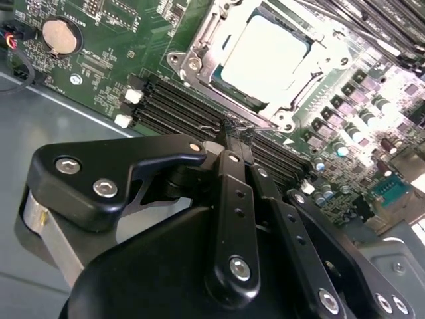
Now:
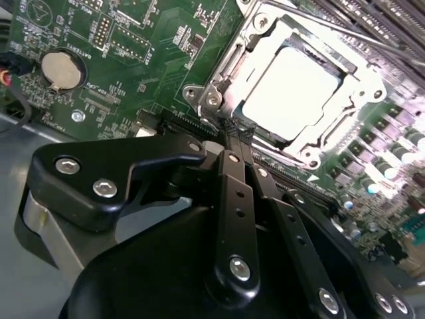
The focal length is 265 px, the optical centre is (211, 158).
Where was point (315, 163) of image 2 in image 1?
[290, 126]
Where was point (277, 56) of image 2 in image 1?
[248, 24]
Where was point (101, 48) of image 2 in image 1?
[94, 16]
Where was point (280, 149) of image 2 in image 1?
[256, 112]
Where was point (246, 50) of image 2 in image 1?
[220, 18]
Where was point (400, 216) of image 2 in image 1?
[371, 180]
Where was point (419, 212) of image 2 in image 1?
[385, 174]
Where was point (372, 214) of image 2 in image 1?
[345, 178]
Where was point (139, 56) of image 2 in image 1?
[128, 24]
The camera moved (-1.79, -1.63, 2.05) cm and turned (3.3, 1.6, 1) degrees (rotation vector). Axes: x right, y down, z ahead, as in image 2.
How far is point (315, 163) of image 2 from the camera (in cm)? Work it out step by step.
In image 1: (290, 126)
Lens distortion: small
With the camera's turn undone = (290, 126) rotated by (-3.3, -1.6, -1) degrees = (281, 140)
Parallax in x = 281 − 315 = -34 px
Pixels from centre = 281 − 211 = 70 px
Depth = (focal length × move right − pixels from centre × move ahead) ÷ parallax = (265 × (-1.79) − 70 × 2.05) ÷ (-34) = (-474.35 − 143.5) ÷ (-34) = -617.85 ÷ (-34) = 18.2 cm
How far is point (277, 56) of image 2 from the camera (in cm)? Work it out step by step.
In image 1: (248, 24)
Lens distortion: small
With the camera's turn undone = (248, 24) rotated by (-3.3, -1.6, -1) degrees = (237, 43)
Parallax in x = 237 − 277 = -40 px
Pixels from centre = 237 − 211 = 26 px
Depth = (focal length × move right − pixels from centre × move ahead) ÷ parallax = (265 × (-1.79) − 26 × 2.05) ÷ (-40) = (-474.35 − 53.3) ÷ (-40) = -527.65 ÷ (-40) = 13.2 cm
